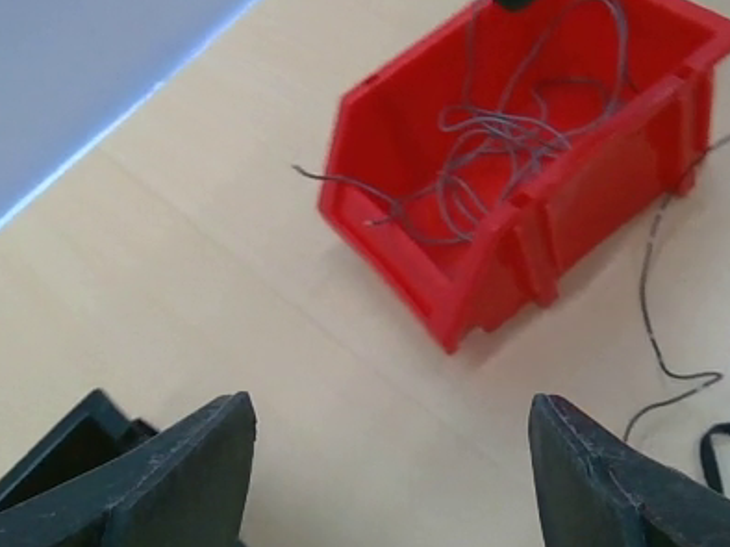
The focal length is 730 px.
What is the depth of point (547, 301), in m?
0.341
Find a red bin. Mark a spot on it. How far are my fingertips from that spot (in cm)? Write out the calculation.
Where the fingertips would meet: at (389, 406), depth ≈ 14.9 cm
Red bin: at (390, 145), depth ≈ 36.8 cm
Ahead = object depth - fingertip depth = 36.8 - 14.9 = 21.9 cm
Right of the fingertips ≈ -0.9 cm
Down from the fingertips ≈ -10.8 cm
Straight-line distance = √(ahead² + right² + down²) = √(21.9² + (-0.9)² + (-10.8)²) = 24.4 cm
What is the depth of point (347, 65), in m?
0.483
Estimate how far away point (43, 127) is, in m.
0.497
